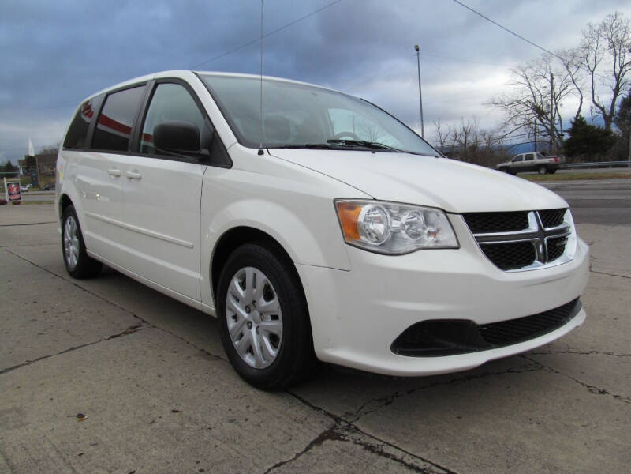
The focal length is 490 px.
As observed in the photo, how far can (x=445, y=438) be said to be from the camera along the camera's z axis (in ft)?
7.11

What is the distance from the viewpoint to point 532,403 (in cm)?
249

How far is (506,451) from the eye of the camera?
2068 millimetres

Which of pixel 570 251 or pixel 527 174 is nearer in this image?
pixel 570 251

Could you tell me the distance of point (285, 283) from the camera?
2.35 meters

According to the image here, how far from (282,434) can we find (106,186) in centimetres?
272

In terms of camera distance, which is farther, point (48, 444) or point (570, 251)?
point (570, 251)

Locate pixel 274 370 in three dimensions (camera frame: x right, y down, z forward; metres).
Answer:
(-0.20, 0.66, 2.47)

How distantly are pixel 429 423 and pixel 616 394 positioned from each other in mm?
1081

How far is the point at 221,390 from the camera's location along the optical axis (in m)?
2.62

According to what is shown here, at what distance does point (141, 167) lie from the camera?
3.49 meters

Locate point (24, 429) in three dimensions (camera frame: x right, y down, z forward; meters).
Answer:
(-1.33, 0.88, 2.25)

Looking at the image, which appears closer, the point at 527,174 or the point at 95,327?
the point at 95,327

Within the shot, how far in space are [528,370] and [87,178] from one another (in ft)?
12.7

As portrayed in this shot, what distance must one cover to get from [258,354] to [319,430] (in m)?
0.53

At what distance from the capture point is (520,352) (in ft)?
7.48

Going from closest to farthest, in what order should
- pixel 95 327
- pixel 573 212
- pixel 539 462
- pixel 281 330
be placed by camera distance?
pixel 539 462 → pixel 281 330 → pixel 95 327 → pixel 573 212

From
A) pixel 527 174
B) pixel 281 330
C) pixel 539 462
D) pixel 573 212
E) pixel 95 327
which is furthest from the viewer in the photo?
pixel 527 174

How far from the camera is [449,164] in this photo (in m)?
3.07

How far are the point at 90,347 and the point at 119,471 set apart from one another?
1.45 meters

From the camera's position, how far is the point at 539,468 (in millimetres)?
1956

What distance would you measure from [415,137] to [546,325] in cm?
203

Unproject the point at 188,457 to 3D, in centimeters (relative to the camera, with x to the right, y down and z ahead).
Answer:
(-53, 91, 204)
